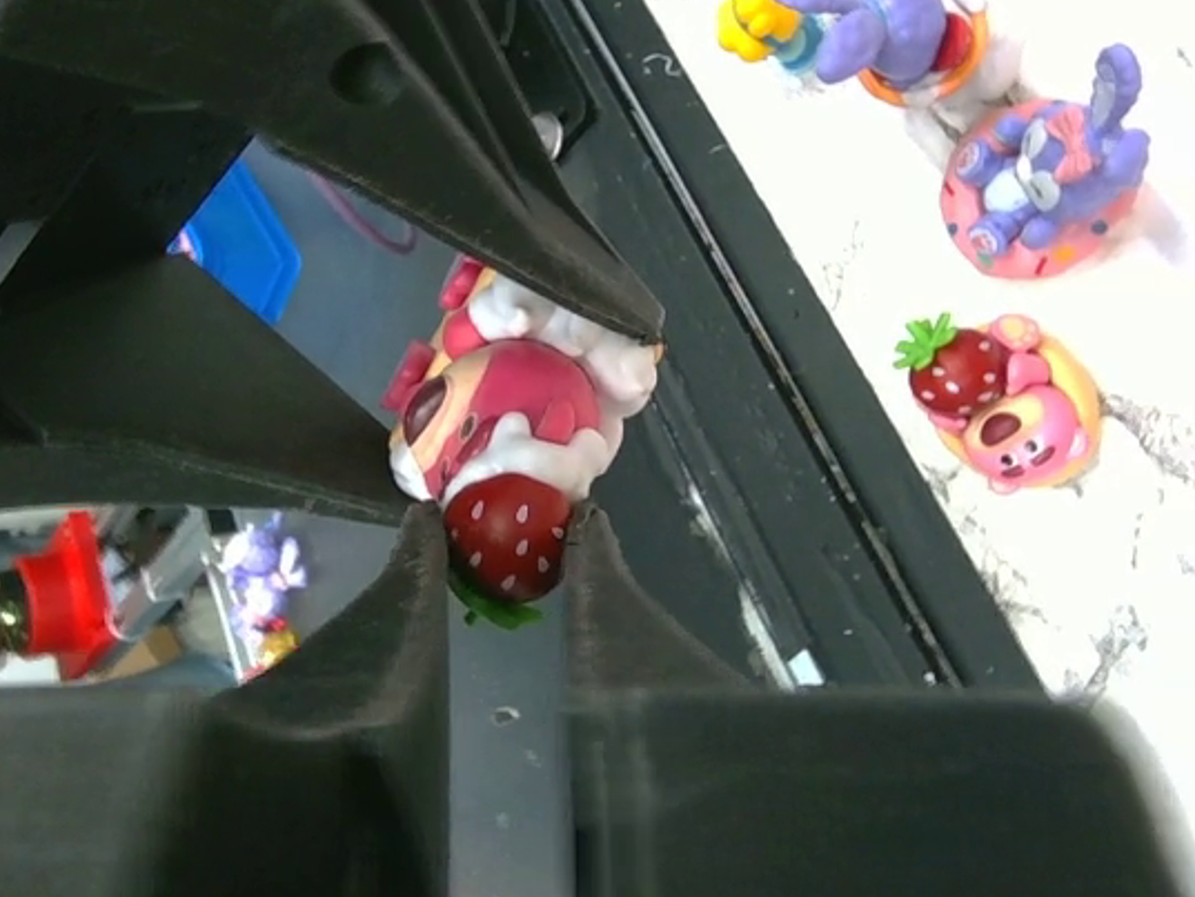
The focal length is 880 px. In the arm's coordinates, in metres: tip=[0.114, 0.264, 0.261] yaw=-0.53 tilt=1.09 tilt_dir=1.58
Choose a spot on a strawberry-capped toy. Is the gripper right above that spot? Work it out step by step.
Strawberry-capped toy: at (1026, 435)
Spot straight below the gripper: (968, 456)
Gap right in the image ≈ 0.020 m
Gap up in the image ≈ 0.008 m
Image right, in the arm's axes = (cos(yaw), sin(yaw)) = (cos(-0.53), sin(-0.53)) = (0.863, -0.506)
Image up, in the arm's axes = (-sin(yaw), cos(yaw)) = (0.506, 0.863)
Move = gap right × image right + gap up × image up = 0.020 × (0.863, -0.506) + 0.008 × (0.506, 0.863) = (0.021, -0.003) m
Goal = tip + move = (0.114, 0.264) + (0.021, -0.003) = (0.135, 0.261) m
Distance to move = √(0.021² + (-0.003)²) = 0.021 m
Lined up (within 0.02 m)? 0.021 ≥ 0.02, so no
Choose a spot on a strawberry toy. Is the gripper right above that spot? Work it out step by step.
Strawberry toy: at (508, 524)
Spot straight below the gripper: (968, 456)
Gap right in the image ≈ 0.014 m, after correcting for the viewing angle (in raw pixels, the point is left of the landing spot)
Gap up in the image ≈ 0.004 m
Image right, in the arm's axes = (cos(yaw), sin(yaw)) = (cos(-0.53), sin(-0.53)) = (0.863, -0.506)
Image up, in the arm's axes = (-sin(yaw), cos(yaw)) = (0.506, 0.863)
Move = gap right × image right + gap up × image up = 0.014 × (0.863, -0.506) + 0.004 × (0.506, 0.863) = (0.014, -0.004) m
Goal = tip + move = (0.114, 0.264) + (0.014, -0.004) = (0.128, 0.260) m
Distance to move = √(0.014² + (-0.004)²) = 0.015 m
Lined up (within 0.02 m)? 0.015 < 0.02, so yes
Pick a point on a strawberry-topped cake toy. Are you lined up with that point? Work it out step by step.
Strawberry-topped cake toy: at (517, 397)
Spot straight below the gripper: (968, 456)
Gap right in the image ≈ 0.006 m, after correcting for the viewing angle (in raw pixels, the point is left of the landing spot)
Gap up in the image ≈ 0.022 m
Image right, in the arm's axes = (cos(yaw), sin(yaw)) = (cos(-0.53), sin(-0.53)) = (0.863, -0.506)
Image up, in the arm's axes = (-sin(yaw), cos(yaw)) = (0.506, 0.863)
Move = gap right × image right + gap up × image up = 0.006 × (0.863, -0.506) + 0.022 × (0.506, 0.863) = (0.016, 0.016) m
Goal = tip + move = (0.114, 0.264) + (0.016, 0.016) = (0.130, 0.280) m
Distance to move = √(0.016² + 0.016²) = 0.023 m
Lined up (within 0.02 m)? 0.023 ≥ 0.02, so no
